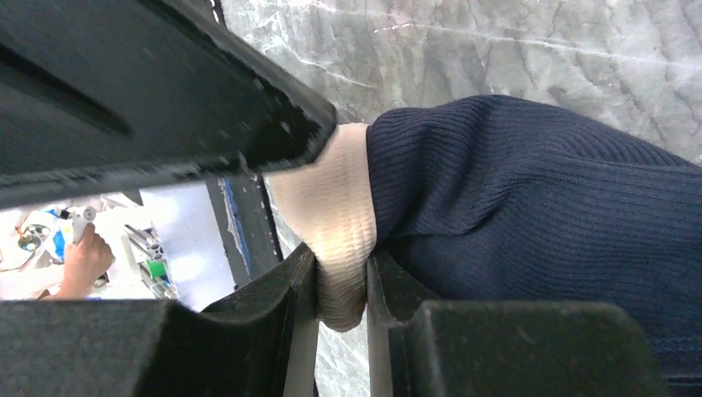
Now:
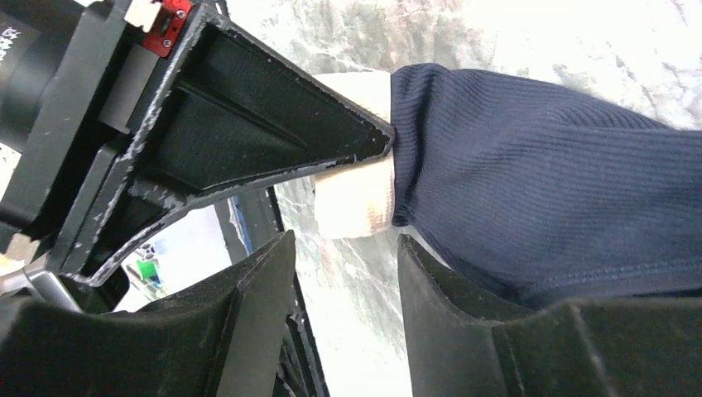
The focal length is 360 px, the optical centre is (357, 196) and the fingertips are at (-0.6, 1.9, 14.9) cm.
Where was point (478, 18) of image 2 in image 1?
[469, 34]
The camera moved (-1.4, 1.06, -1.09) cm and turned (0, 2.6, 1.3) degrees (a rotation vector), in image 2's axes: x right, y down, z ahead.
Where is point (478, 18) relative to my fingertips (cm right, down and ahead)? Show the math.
Same point in image 1: (469, 34)
Lens distortion: small
Corrected for the turn = (469, 34) rotated by (0, -2.6, -1.3) degrees = (448, 34)
Parallax in x = 448 - 478 = -30 px
Pixels from centre = 448 - 357 = 91 px
Depth = (focal length * move right - pixels from centre * move ahead) / parallax = (360 * (-1.4) - 91 * (-1.09)) / (-30) = (-504 - (-99.19)) / (-30) = -404.81 / (-30) = 13.5 cm
Right of the camera = (x - centre x) * depth / focal length = (478 - 357) * 13.5 / 360 = 4.5 cm
Down from the camera = (y - centre y) * depth / focal length = (18 - 196) * 13.5 / 360 = -6.7 cm
From the fingertips = (right, down, depth) - fingertips = (4.5, -6.7, 13.5) - (-0.6, 1.9, 14.9) = (5.1, -8.6, -1.4) cm
If I closed now, would that point be between the fingertips? no
